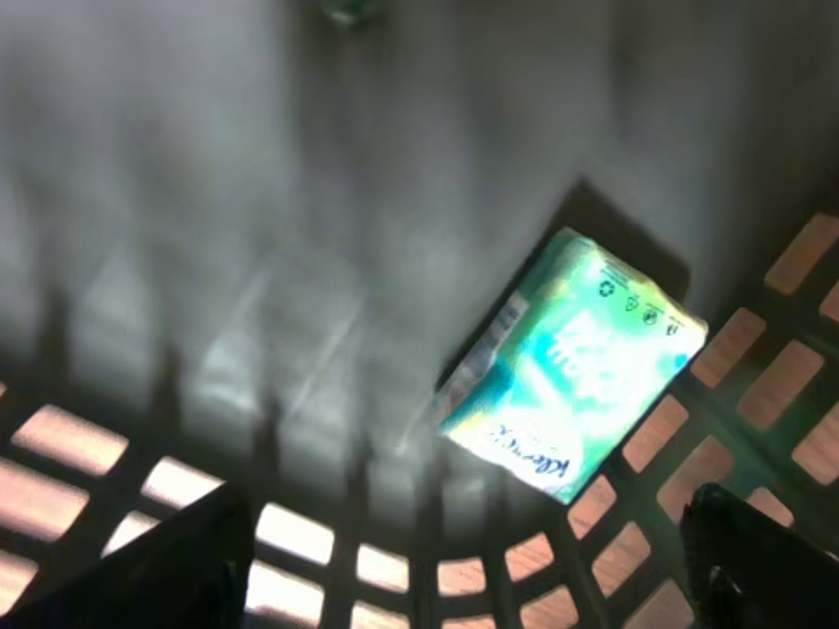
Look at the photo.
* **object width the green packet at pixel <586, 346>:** 71 millimeters.
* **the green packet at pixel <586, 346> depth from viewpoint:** 165 millimeters.
